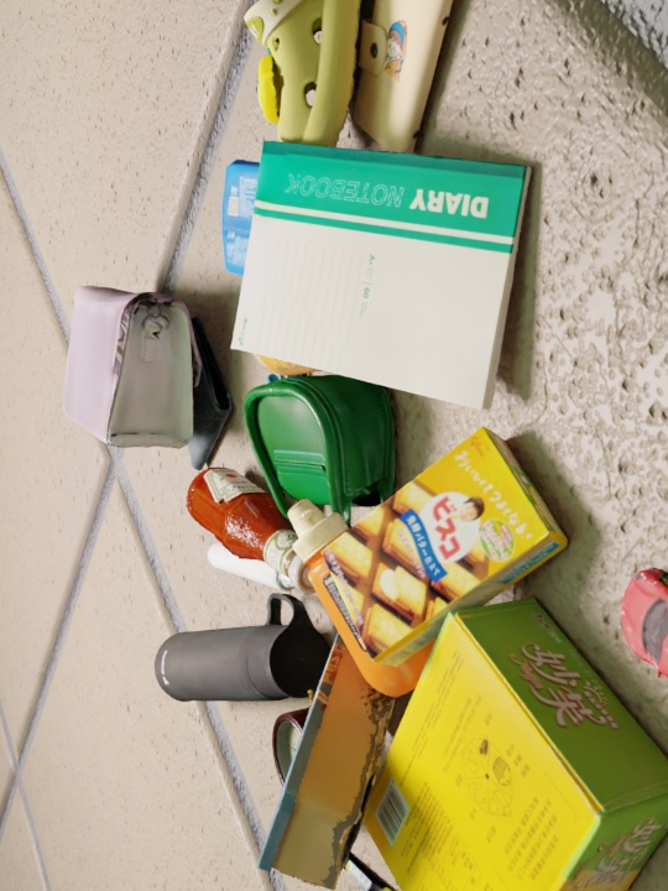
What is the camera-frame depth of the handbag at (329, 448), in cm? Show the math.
Edge pixels: (247, 433), (396, 433)
Actual size parallel to the image plane ≈ 11.3 cm
Size in pixels = 396 - 247 = 149 px
Focal length ≈ 1140 px
Depth = focal length * actual size / size in pixels = 1140 * 11.3 / 149 = 86.5 cm
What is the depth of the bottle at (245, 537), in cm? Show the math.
Edge pixels: (226, 468), (280, 591)
Actual size parallel to the image plane ≈ 11.4 cm
Size in pixels = sqrt((280 - 226)^2 + (591 - 468)^2) = 134 px
Depth = focal length * actual size / size in pixels = 1140 * 11.4 / 134 = 97.0 cm
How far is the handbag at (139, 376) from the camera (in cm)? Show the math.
Edge pixels: (128, 291), (128, 447)
Actual size parallel to the image plane ≈ 15.2 cm
Size in pixels = 447 - 291 = 156 px
Depth = focal length * actual size / size in pixels = 1140 * 15.2 / 156 = 111.1 cm
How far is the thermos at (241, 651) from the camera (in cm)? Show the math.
Edge pixels: (156, 652), (328, 648)
Actual size parallel to the image plane ≈ 15.6 cm
Size in pixels = sqrt((328 - 156)^2 + (652 - 648)^2) = 172 px
Depth = focal length * actual size / size in pixels = 1140 * 15.6 / 172 = 103.4 cm
